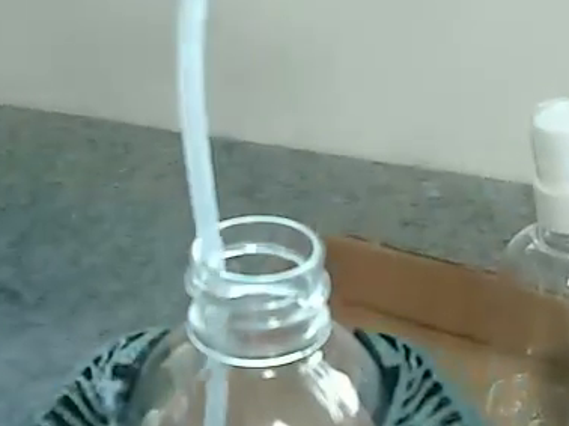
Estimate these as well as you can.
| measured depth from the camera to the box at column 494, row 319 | 31 centimeters |
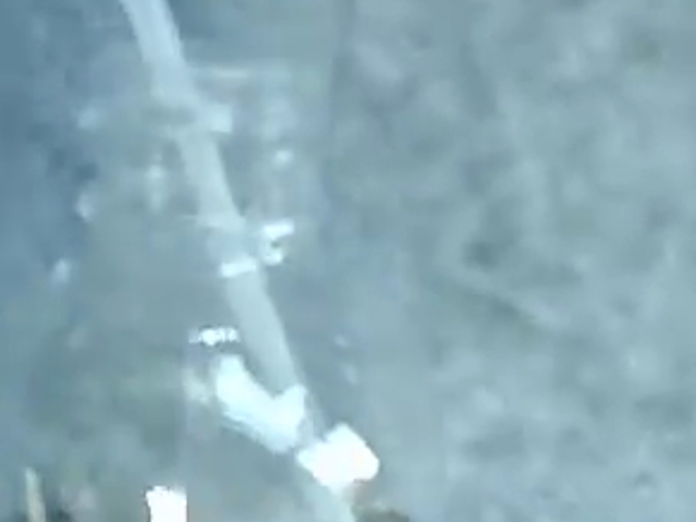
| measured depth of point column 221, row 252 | 11 centimeters |
